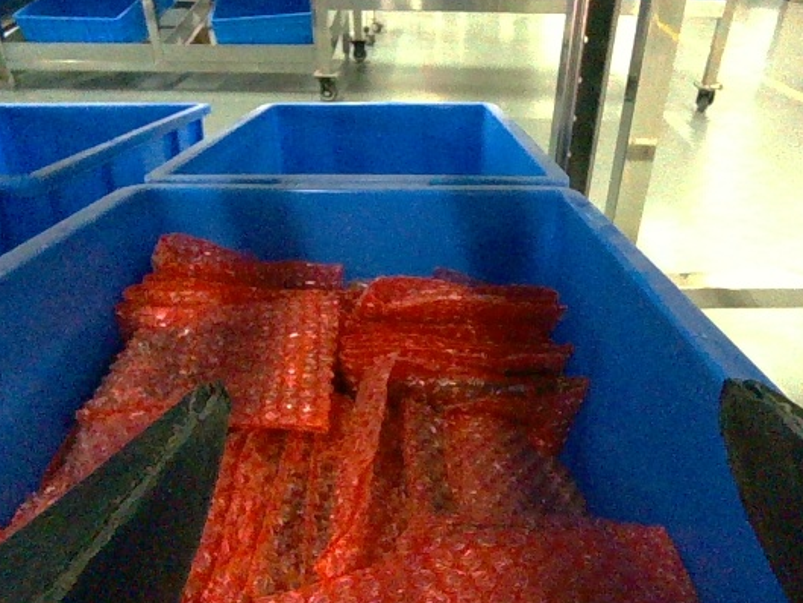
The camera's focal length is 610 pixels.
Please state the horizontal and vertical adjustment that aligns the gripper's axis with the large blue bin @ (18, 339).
8.5 inches to the left; 4.6 inches down
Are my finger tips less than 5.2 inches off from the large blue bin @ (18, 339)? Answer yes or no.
no
